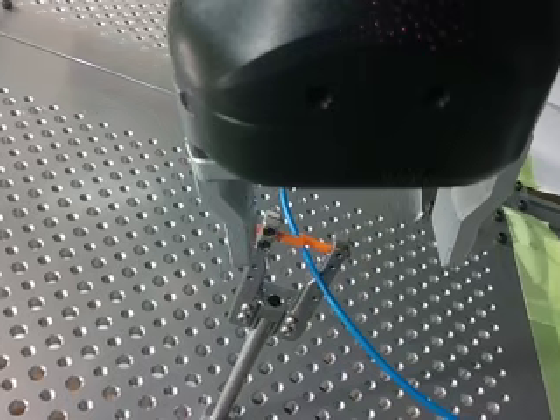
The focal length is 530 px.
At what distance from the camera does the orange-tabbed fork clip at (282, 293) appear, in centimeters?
21.9 cm.
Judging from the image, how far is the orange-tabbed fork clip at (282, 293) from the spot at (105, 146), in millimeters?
259 mm.
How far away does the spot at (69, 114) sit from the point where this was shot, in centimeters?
43.7 cm.
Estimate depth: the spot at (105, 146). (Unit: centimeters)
42.3 cm.
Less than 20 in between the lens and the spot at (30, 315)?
Yes.
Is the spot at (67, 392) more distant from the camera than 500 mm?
No.
